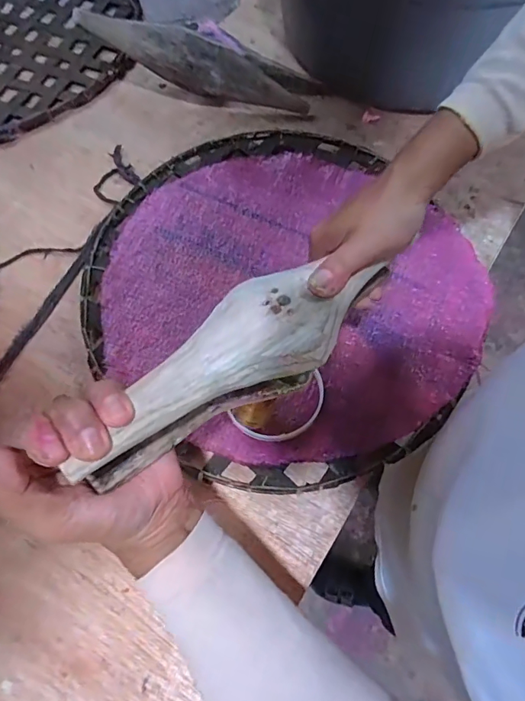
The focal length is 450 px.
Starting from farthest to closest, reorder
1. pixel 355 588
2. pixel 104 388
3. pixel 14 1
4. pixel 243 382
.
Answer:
pixel 355 588
pixel 14 1
pixel 243 382
pixel 104 388

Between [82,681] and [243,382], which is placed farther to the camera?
[82,681]

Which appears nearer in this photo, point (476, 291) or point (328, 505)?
point (328, 505)

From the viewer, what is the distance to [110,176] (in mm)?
515

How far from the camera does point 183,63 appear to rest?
0.51 m

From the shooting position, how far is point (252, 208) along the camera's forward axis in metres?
0.49

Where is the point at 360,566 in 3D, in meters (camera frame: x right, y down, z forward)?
(0.255, 0.561, 1.182)

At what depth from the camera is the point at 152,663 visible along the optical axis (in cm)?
33.9

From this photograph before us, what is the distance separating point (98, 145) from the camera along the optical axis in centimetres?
53.5

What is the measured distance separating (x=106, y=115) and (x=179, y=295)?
26.9 cm

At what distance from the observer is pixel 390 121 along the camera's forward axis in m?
0.55

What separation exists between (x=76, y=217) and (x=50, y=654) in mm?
405

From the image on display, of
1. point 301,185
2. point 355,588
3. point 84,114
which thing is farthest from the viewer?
point 355,588

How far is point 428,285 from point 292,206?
164 mm

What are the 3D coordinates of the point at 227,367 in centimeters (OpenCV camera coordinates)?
(-1.9, 0.9, 24.5)

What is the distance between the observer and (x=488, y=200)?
0.51m

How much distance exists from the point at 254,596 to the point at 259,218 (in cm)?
35.9

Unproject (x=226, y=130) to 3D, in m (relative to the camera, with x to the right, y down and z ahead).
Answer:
(-0.043, -0.261, 0.541)

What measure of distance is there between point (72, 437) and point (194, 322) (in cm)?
24.5

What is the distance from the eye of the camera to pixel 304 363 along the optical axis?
265 millimetres

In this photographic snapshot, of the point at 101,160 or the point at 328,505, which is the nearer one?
the point at 328,505

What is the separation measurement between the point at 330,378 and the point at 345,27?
48.1cm

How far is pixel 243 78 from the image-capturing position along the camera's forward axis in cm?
51.4
